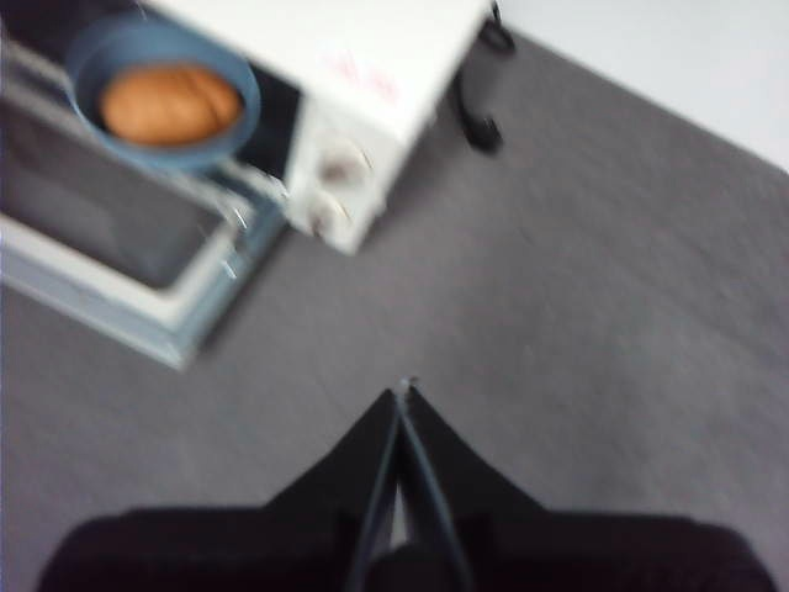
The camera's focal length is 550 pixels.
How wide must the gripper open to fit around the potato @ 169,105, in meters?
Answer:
About 0.054 m, judging by the image.
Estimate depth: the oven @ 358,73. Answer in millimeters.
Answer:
It's roughly 344 mm from the lens.
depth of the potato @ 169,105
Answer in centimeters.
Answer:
That's 36.8 cm.
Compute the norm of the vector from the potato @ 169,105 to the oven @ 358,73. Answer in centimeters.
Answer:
Roughly 12.9 cm in a straight line.
